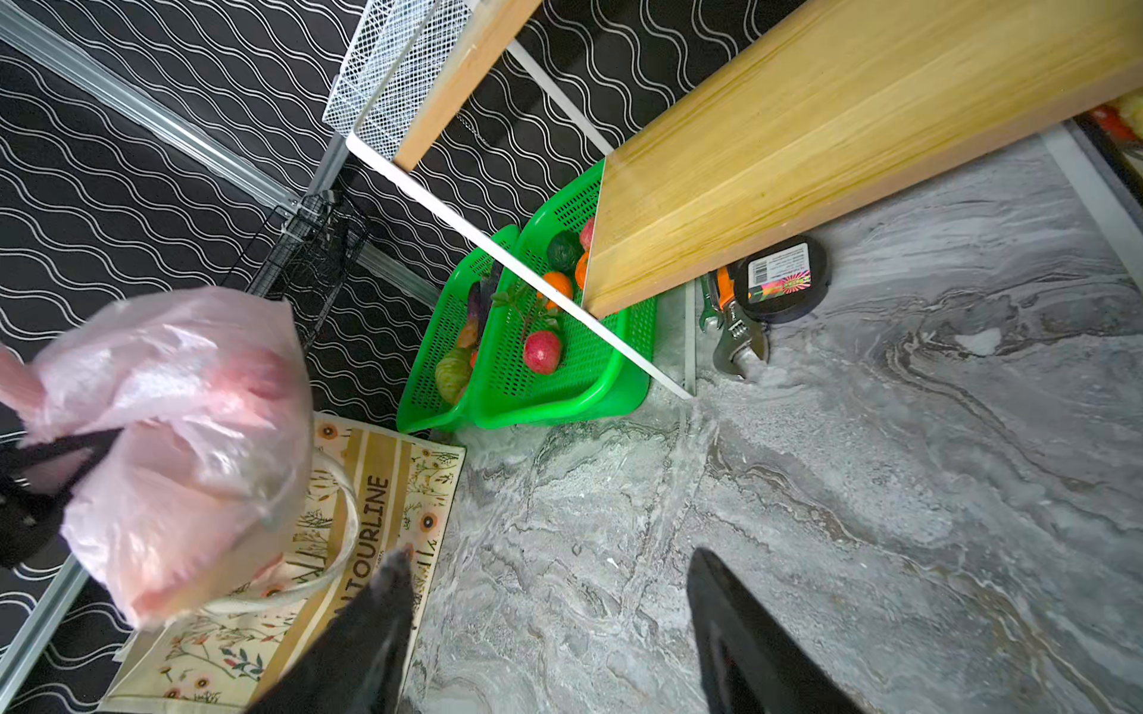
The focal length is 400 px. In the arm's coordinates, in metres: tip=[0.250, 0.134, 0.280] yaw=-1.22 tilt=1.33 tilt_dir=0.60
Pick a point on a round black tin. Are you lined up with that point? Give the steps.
Round black tin: at (781, 278)
Going straight down, the gripper lands at: (875, 675)
Gap right in the picture ~ 0.067 m (measured parallel to the ground, though from here the point appears left of the landing spot)
Gap up in the picture ~ 0.267 m
Picture right, in the arm's axes = (cos(yaw), sin(yaw)) = (cos(-1.22), sin(-1.22)) = (0.344, -0.939)
Picture up, in the arm's axes = (-sin(yaw), cos(yaw)) = (0.939, 0.344)
Move = gap right * picture right + gap up * picture up = 0.067 * (0.344, -0.939) + 0.267 * (0.939, 0.344) = (0.274, 0.029) m
New position = tip + move = (0.250, 0.134) + (0.274, 0.029) = (0.524, 0.163) m
Length of the move = sqrt(0.274**2 + 0.029**2) = 0.276 m
Lined up (within 0.02 m)? 0.276 >= 0.02, so no
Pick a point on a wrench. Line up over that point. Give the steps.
Wrench: at (739, 337)
Going straight down, the gripper lands at: (875, 675)
Gap right in the picture ~ 0.010 m (measured parallel to the ground, though from here the point appears left of the landing spot)
Gap up in the picture ~ 0.245 m
Picture right, in the arm's axes = (cos(yaw), sin(yaw)) = (cos(-1.22), sin(-1.22)) = (0.344, -0.939)
Picture up, in the arm's axes = (-sin(yaw), cos(yaw)) = (0.939, 0.344)
Move = gap right * picture right + gap up * picture up = 0.010 * (0.344, -0.939) + 0.245 * (0.939, 0.344) = (0.233, 0.075) m
New position = tip + move = (0.250, 0.134) + (0.233, 0.075) = (0.483, 0.209) m
Length of the move = sqrt(0.233**2 + 0.075**2) = 0.245 m
Already lined up (within 0.02 m)? 0.245 >= 0.02, so no
